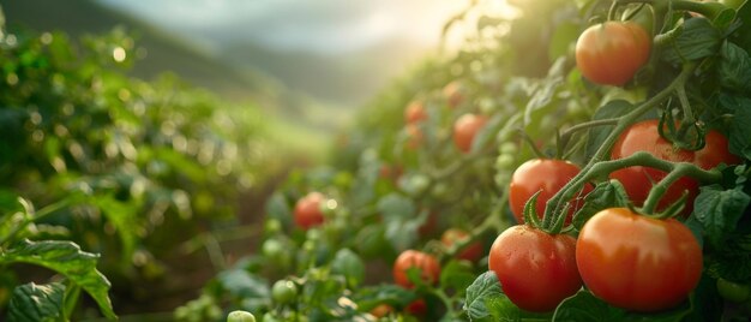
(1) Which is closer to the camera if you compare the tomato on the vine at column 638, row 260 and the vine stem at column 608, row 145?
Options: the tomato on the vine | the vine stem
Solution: the tomato on the vine
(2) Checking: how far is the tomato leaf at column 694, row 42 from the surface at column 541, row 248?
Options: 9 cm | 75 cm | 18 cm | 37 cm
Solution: 18 cm
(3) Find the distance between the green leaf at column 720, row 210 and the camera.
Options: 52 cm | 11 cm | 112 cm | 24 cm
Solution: 52 cm
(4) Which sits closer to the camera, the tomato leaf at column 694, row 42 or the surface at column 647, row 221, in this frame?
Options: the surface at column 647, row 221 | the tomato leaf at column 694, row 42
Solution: the surface at column 647, row 221
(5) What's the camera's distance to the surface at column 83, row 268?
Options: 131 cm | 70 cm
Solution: 70 cm
